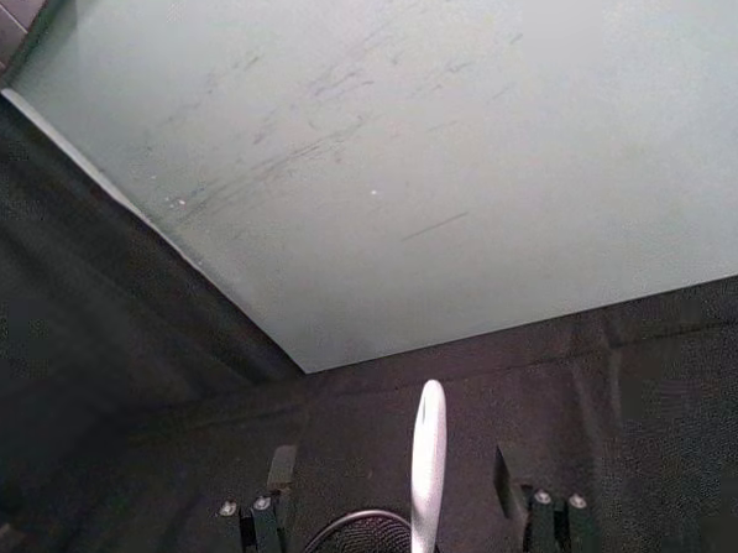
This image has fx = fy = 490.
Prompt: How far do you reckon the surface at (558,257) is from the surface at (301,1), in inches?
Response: Close to 19 in.

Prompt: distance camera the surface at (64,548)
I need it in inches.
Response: Estimated at 23 in.

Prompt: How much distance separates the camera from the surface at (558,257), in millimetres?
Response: I'd say 703 mm.

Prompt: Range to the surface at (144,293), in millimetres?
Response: About 879 mm.

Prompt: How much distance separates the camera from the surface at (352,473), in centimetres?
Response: 39 cm or so.

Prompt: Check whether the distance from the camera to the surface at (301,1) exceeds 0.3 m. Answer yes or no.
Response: Yes.

